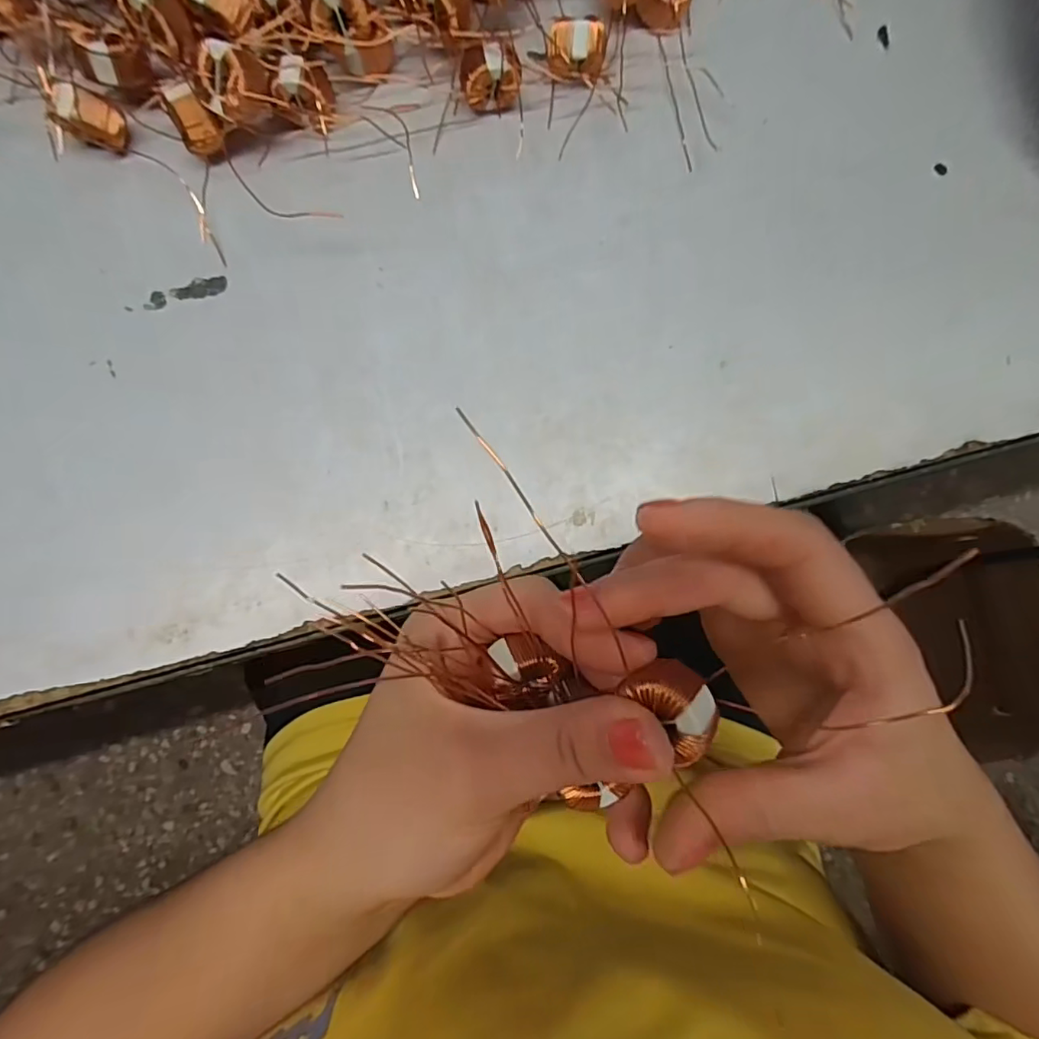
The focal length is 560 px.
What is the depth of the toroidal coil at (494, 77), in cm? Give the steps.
Endpoints: (490, 40), (490, 113)
Real span ≈ 3.1 cm
Span in the image = 113 - 40 = 73 px
Distance = focal length × real span / span in the image = 560 × 3.1 / 73 = 23.8 cm
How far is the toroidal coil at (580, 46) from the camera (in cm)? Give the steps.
Endpoints: (587, 17), (587, 83)
Real span ≈ 2.9 cm
Span in the image = 83 - 17 = 66 px
Distance = focal length × real span / span in the image = 560 × 2.9 / 66 = 24.6 cm
